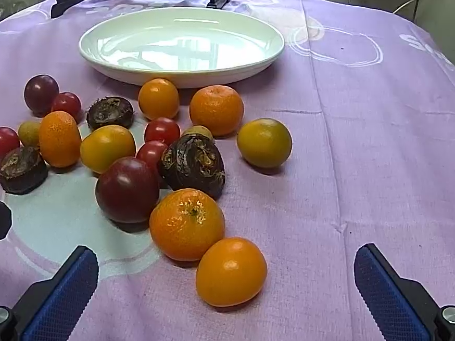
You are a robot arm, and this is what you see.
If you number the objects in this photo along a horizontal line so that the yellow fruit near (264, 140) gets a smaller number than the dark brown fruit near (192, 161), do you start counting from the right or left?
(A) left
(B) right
(B)
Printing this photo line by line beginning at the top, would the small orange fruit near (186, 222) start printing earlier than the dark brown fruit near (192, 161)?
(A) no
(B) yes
(A)
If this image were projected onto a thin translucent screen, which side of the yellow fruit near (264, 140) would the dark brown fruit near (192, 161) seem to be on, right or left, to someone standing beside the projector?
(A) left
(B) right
(A)
